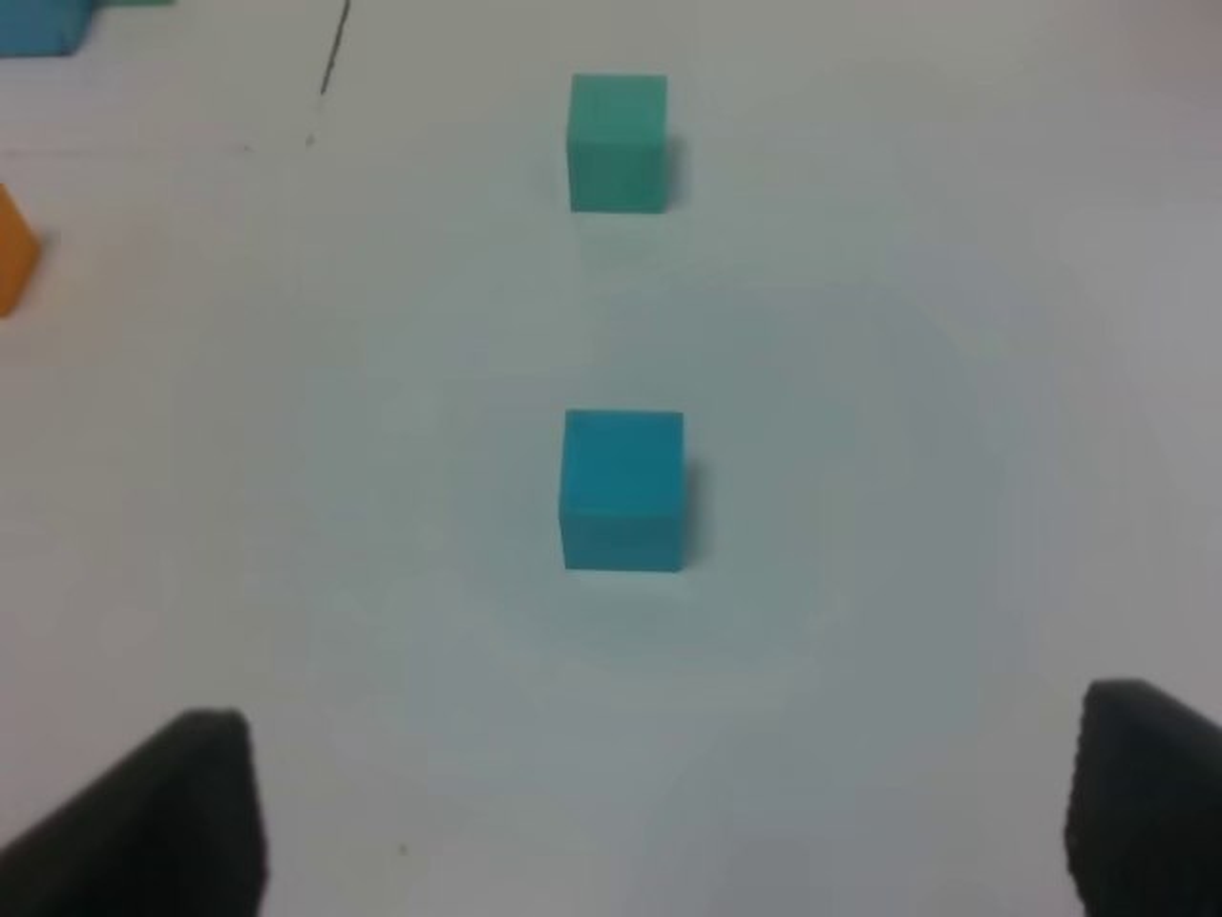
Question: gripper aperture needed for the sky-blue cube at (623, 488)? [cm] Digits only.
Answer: 4.0

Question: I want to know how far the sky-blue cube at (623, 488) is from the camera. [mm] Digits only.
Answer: 376

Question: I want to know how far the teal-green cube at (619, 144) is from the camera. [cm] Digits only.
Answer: 47.6

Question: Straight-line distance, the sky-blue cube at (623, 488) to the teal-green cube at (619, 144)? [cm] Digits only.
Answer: 17.0

